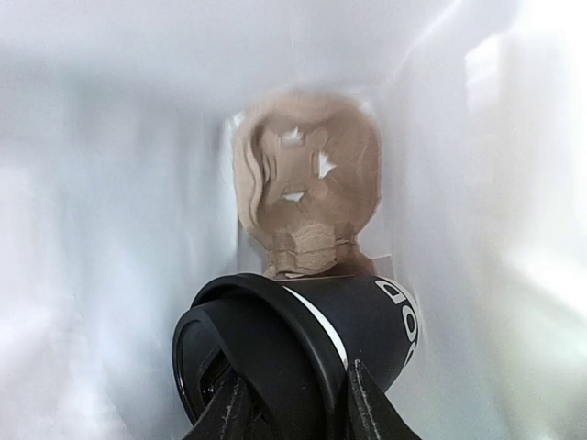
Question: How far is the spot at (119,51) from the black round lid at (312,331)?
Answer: 23.8 cm

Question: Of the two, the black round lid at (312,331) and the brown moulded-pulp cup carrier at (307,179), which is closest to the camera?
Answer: the black round lid

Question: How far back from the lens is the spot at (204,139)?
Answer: 24.3 cm

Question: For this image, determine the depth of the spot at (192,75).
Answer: 22.3 cm

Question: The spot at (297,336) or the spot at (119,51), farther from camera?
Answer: the spot at (119,51)

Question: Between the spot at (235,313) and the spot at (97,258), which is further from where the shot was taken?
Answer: the spot at (97,258)

